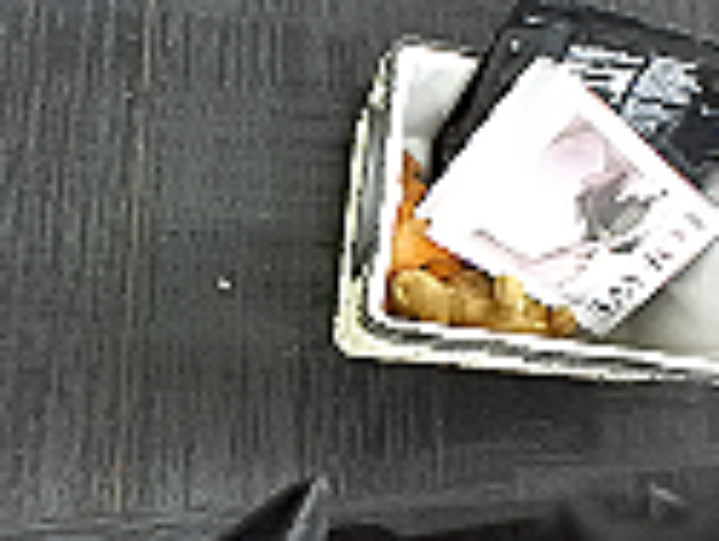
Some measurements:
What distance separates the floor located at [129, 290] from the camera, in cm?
55.0 centimetres
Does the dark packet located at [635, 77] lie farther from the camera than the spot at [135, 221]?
Nope
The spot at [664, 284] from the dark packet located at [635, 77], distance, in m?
0.243 metres
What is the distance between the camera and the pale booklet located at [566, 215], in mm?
469 millimetres
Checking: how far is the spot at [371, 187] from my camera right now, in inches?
17.7 inches
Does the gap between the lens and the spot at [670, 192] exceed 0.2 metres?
Yep
